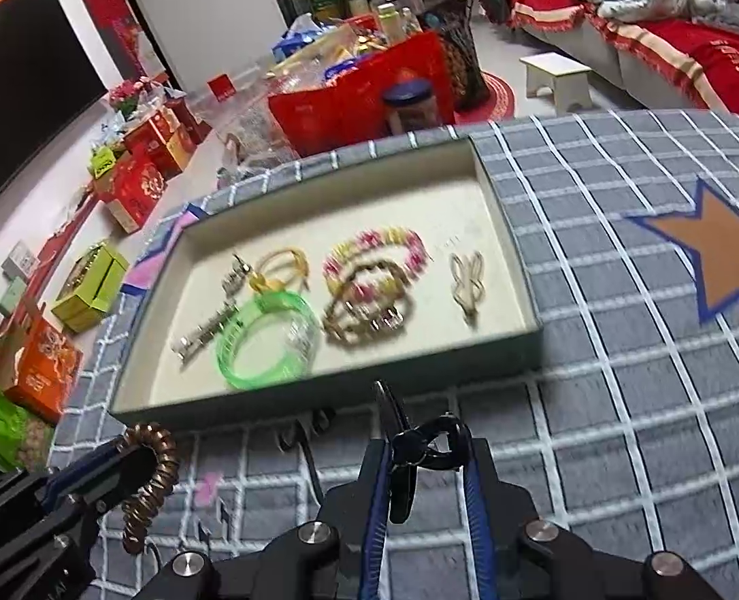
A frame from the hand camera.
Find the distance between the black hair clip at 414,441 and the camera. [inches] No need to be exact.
5 in
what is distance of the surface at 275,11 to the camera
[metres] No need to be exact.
3.71 m
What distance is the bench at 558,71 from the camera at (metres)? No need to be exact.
1.33 m
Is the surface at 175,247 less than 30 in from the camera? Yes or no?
Yes
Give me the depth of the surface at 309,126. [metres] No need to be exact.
0.73 m
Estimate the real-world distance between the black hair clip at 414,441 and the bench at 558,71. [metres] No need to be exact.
1.69 m
